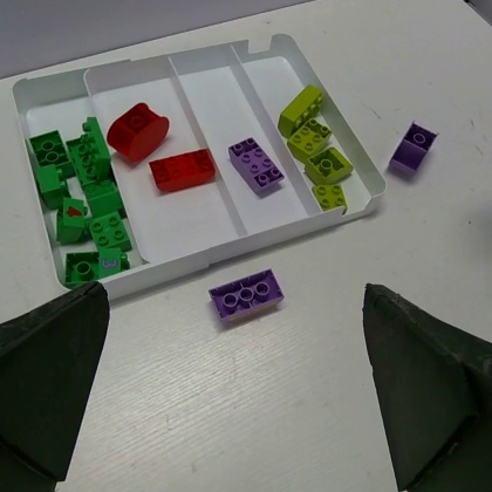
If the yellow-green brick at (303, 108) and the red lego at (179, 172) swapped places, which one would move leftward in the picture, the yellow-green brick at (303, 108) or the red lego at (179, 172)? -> the yellow-green brick
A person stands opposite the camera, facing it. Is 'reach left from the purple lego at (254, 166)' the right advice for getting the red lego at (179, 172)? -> no
